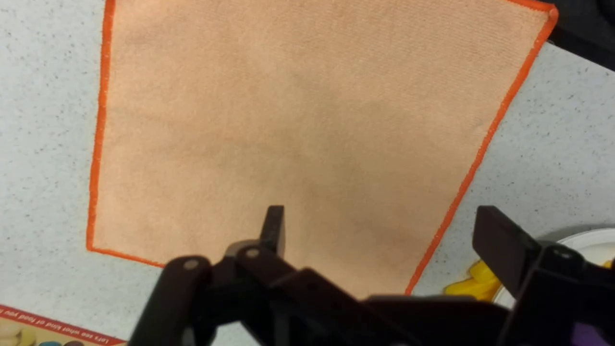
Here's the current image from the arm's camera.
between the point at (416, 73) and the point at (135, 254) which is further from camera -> the point at (135, 254)
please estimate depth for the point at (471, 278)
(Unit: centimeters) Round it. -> 31 cm
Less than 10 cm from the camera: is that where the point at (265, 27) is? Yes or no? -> no
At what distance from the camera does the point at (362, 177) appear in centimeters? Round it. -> 27 cm
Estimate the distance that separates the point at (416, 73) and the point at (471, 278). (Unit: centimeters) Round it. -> 19 cm
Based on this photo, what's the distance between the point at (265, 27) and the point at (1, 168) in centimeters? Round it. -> 23 cm
